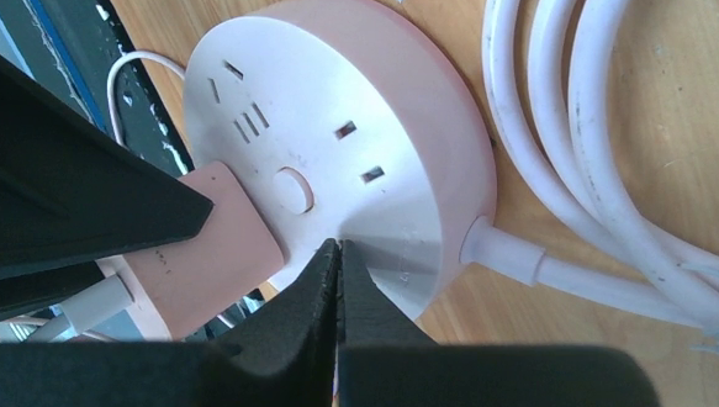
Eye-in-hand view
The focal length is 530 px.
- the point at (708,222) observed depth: 4.4 in.
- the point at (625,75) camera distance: 4.2 in.
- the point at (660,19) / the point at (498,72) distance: 1.3 in.
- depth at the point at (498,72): 4.6 in.
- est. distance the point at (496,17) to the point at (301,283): 2.8 in.
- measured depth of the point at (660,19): 3.9 in.
